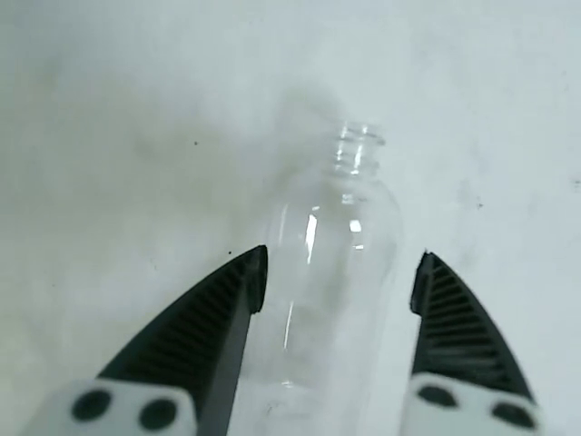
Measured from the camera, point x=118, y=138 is 13.9 centimetres away.
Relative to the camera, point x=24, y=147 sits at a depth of 13.6 centimetres.
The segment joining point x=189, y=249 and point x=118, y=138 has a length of 4.5 centimetres.
